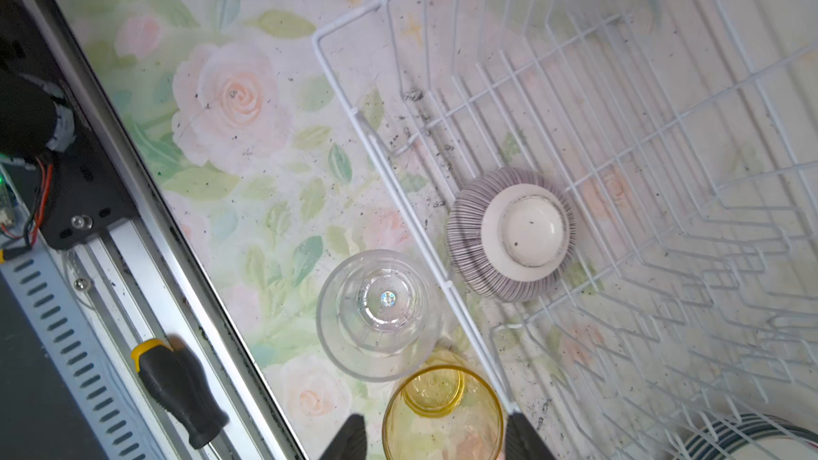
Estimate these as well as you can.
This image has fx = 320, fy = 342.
After mirroring the image left-to-right, on which side of the gripper, left or right, would the black-and-yellow screwdriver at [169, 370] sit? Right.
Should a rope on the black-and-yellow screwdriver at [169, 370] be pulled rightwards to centre it in the frame? Yes.
To move the dish rack at [663, 78] farther from the frame's centre, would a right or left pan of the camera help? Left.
